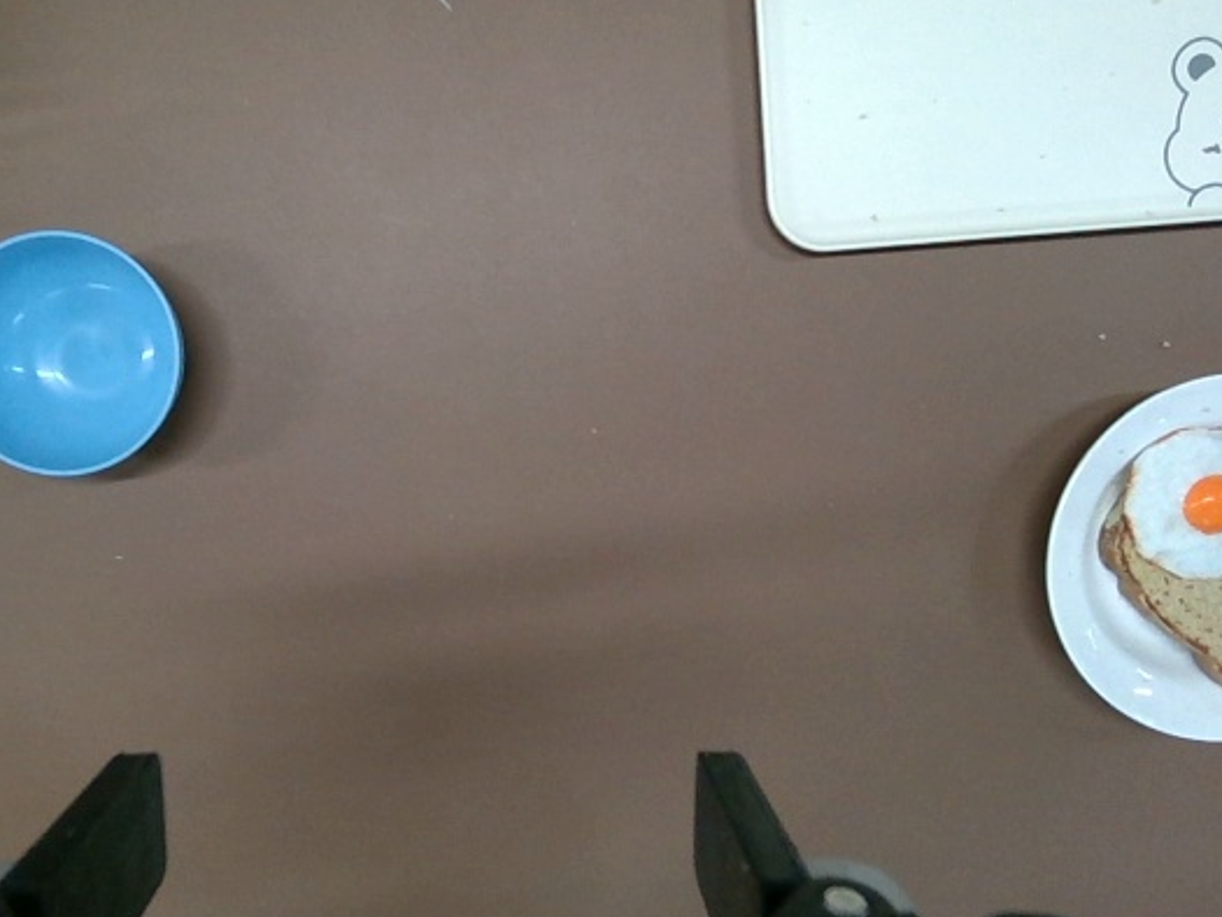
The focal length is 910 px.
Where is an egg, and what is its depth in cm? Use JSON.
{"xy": [1176, 478], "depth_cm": 52.6}
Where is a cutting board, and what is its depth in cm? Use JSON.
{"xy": [990, 38], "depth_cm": 53.5}
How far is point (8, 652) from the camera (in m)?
0.557
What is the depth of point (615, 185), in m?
0.540
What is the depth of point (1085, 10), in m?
0.534
